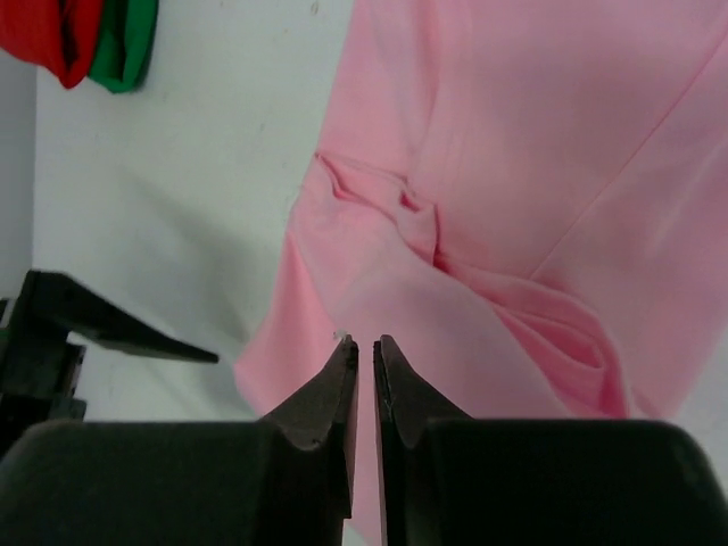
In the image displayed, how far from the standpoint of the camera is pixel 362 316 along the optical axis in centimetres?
25.3

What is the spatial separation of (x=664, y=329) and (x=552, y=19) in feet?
0.455

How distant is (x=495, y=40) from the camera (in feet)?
0.678

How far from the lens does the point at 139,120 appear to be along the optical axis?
40.8 centimetres

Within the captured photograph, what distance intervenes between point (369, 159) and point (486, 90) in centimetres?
7.5

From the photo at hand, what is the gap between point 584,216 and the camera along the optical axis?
7.57 inches

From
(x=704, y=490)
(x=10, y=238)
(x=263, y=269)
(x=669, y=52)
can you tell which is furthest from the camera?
(x=10, y=238)

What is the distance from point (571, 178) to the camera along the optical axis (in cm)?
19.4

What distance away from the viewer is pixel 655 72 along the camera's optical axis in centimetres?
17.1

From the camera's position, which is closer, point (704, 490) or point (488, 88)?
point (704, 490)

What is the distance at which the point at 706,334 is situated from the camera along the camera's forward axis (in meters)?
0.170

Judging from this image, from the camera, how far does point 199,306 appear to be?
1.239ft

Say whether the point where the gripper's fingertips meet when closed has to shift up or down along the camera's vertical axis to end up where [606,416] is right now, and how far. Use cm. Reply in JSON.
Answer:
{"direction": "down", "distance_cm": 3.5}

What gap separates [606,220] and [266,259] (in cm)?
21.8

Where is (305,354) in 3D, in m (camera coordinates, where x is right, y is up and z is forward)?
(-0.042, -0.052, 0.295)

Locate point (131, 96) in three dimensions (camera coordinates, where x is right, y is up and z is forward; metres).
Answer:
(-0.222, 0.168, 0.413)

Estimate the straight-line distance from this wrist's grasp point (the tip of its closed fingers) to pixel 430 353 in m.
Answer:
0.085

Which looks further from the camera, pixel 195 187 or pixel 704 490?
pixel 195 187

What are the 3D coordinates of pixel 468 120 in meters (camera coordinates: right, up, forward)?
(0.048, 0.077, 0.219)

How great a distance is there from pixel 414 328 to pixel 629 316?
0.097 meters

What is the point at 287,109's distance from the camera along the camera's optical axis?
291 mm

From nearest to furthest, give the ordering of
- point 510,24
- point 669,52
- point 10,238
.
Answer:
point 669,52, point 510,24, point 10,238

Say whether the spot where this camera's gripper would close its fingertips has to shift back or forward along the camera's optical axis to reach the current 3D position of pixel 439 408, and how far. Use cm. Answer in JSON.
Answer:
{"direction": "back", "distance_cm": 6.2}

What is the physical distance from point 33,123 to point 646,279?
2.419 ft

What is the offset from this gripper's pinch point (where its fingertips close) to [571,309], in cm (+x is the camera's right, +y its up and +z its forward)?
(8.9, 0.9, 4.3)

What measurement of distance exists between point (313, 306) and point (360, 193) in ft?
0.257

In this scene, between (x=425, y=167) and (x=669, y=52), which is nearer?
(x=669, y=52)
